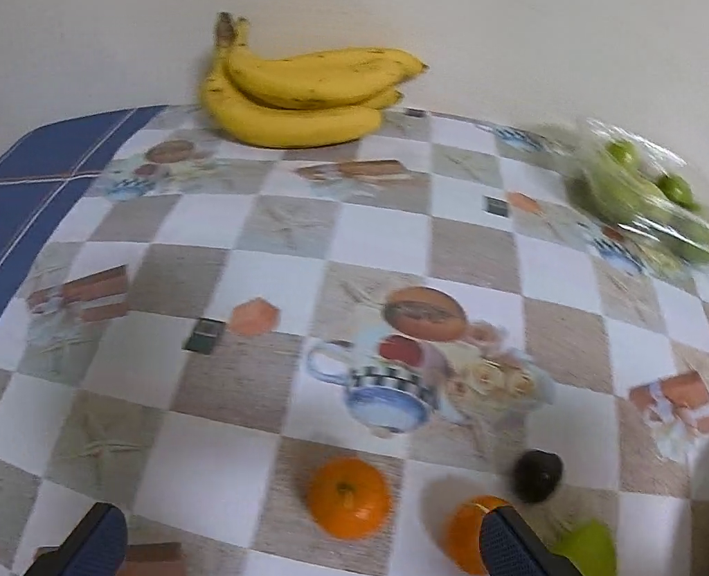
In camera coordinates, point (77, 215) has a depth of 32.1 centimetres.
Point (403, 221) has a depth from the camera of 31.0 centimetres.
Comparing how far point (463, 99) and point (247, 302) are from the camera, the farther is point (463, 99).
